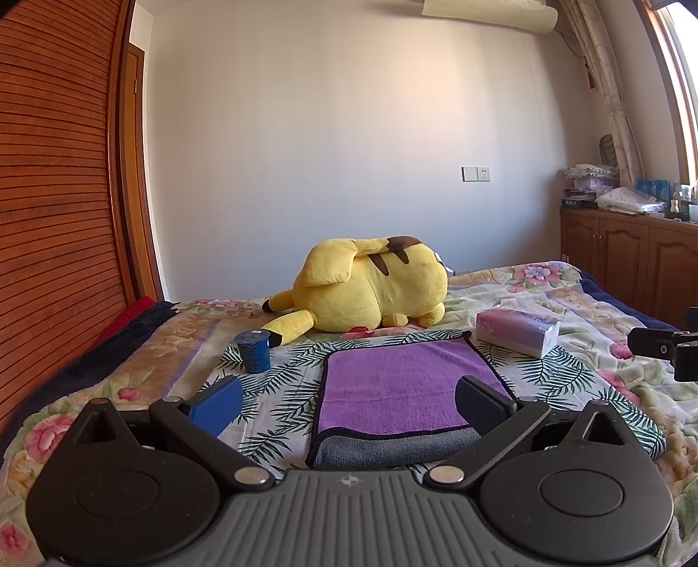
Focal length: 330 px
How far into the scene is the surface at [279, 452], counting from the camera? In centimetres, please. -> About 34.4 cm from the camera.
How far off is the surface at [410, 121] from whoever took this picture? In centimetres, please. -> About 161.1 cm from the camera.
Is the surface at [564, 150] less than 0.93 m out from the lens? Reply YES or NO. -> NO
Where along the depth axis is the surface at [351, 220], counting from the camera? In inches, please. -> 68.4 in or so.
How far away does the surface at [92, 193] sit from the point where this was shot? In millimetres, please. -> 657 mm.
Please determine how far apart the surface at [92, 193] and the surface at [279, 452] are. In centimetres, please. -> Straight line: 80.9 cm.
